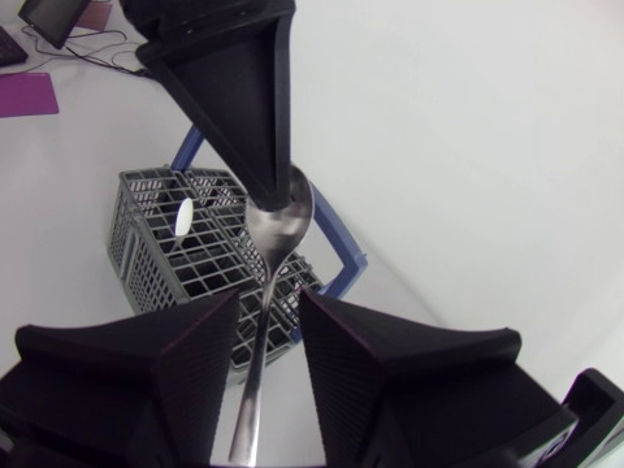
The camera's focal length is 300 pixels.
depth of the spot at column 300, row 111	30.3 inches
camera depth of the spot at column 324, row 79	28.2 inches
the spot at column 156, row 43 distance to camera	2.4 inches
